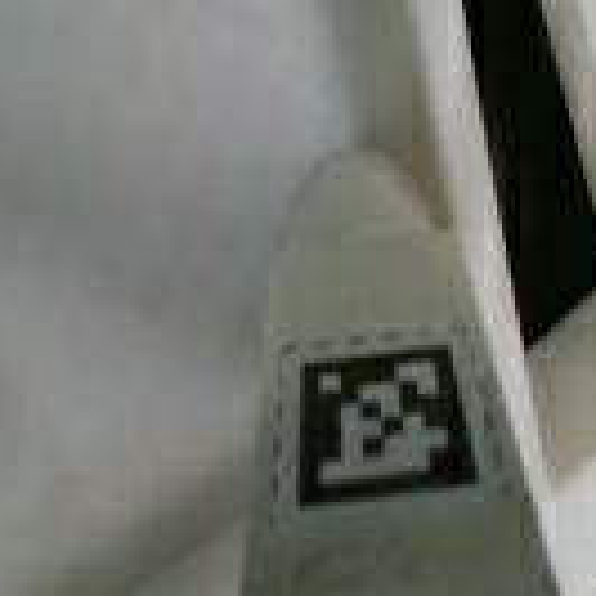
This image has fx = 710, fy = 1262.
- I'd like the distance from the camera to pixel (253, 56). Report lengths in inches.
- 5.2 inches.
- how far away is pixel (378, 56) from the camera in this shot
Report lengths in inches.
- 5.1 inches.
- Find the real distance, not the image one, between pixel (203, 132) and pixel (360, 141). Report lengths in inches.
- 1.2 inches.
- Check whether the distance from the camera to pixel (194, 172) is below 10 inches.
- Yes.
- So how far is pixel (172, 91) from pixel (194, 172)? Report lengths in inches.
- 0.4 inches.
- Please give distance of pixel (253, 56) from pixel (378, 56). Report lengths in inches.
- 0.9 inches.
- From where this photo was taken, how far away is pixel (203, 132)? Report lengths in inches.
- 5.3 inches.
